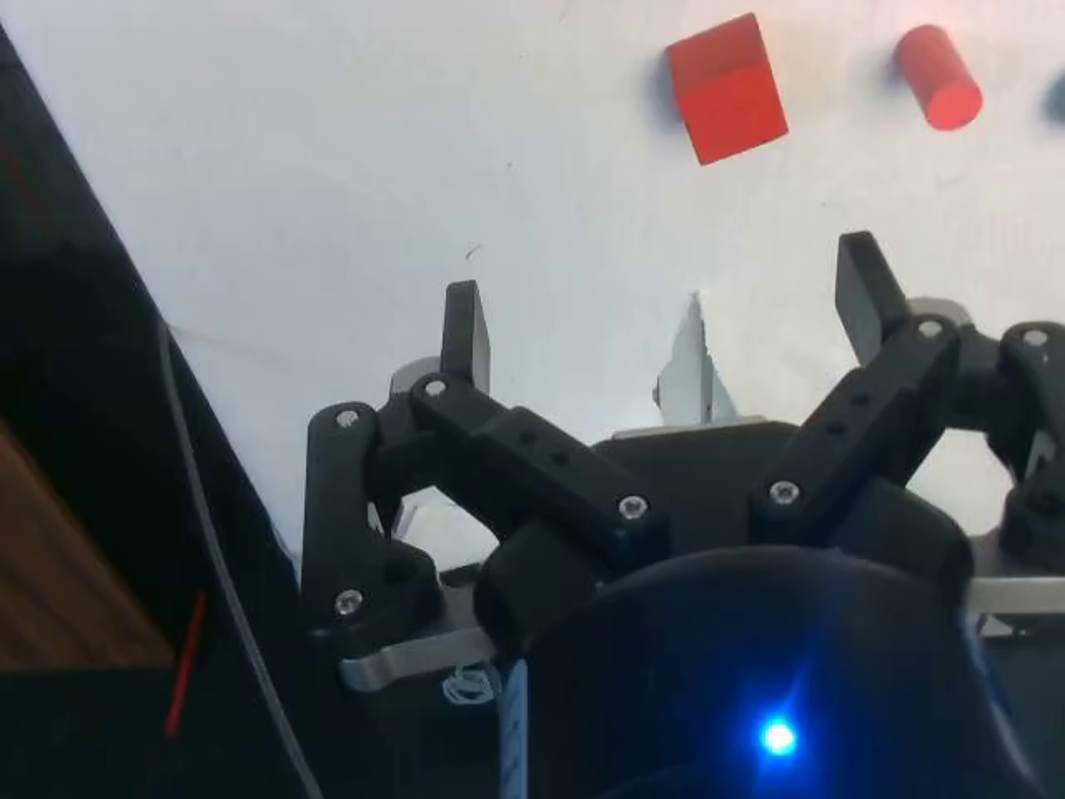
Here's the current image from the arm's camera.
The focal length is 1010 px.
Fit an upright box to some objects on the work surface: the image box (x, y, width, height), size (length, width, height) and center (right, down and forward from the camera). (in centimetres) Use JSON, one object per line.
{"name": "red cylinder", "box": [895, 25, 87, 105], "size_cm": [2.9, 2.7, 6.1], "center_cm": [20.9, -17.1, 53.2]}
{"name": "red cube", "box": [667, 13, 120, 152], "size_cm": [4.8, 4.7, 5.1], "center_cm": [10.3, -16.8, 54.5]}

